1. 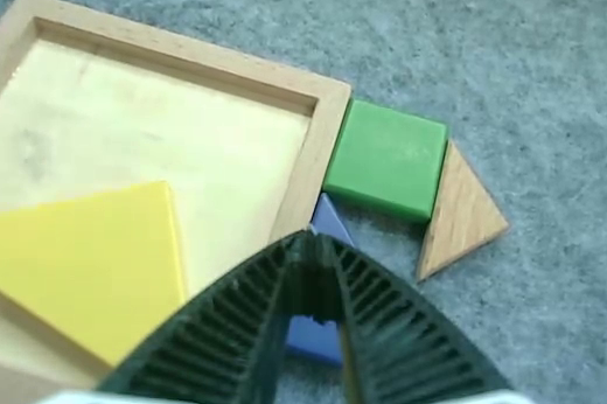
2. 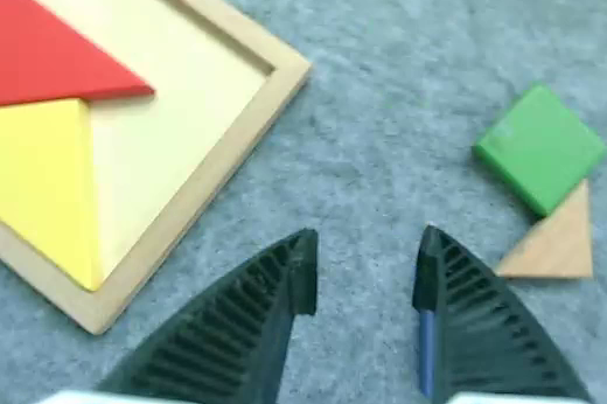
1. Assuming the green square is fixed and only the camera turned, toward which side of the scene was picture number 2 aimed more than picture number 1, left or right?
left
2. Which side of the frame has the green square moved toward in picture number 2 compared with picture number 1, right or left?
right
